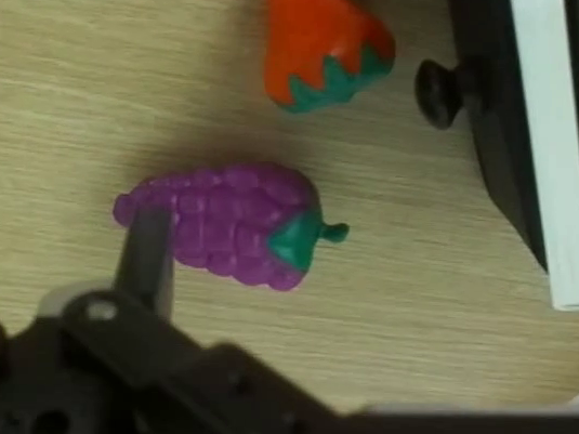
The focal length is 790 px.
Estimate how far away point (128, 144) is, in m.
0.309
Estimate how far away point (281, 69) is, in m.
0.258
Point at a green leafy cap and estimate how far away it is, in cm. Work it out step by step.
Location: (341, 83)
Endpoints: (284, 108), (378, 55)
Size in the image = √((378 − 284)² + (108 − 55)²) = 108 px
Actual size ≈ 3.5 cm
Distance from the camera = focal length × actual size / size in the image = 790 × 3.5 / 108 = 25.6 cm
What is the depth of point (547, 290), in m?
0.337
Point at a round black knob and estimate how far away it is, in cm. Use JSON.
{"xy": [441, 93], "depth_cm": 25.4}
